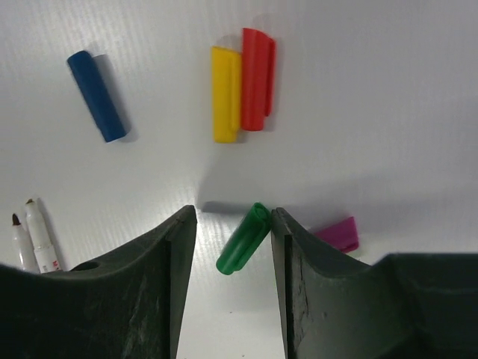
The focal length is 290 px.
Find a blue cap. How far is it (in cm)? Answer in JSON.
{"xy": [85, 71], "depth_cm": 13.5}
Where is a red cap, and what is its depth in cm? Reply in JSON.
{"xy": [258, 45], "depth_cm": 12.0}
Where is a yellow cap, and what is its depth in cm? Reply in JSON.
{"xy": [225, 60], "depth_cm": 12.3}
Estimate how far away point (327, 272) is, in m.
0.065
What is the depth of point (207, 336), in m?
0.183
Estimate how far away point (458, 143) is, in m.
0.128
